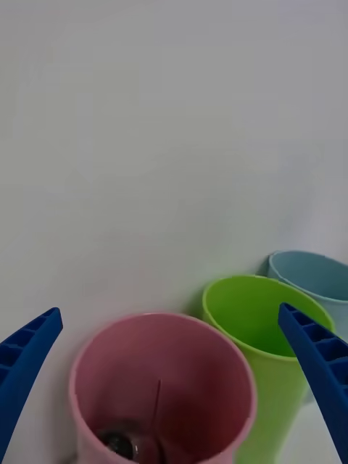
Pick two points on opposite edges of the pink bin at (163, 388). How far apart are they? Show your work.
Real size ≈ 15.9 cm
Edges: (68, 388), (255, 388)
Apparent size = 255 − 68 = 187 px
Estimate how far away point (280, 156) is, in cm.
41.8
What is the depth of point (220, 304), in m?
0.425
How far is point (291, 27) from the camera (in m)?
0.337
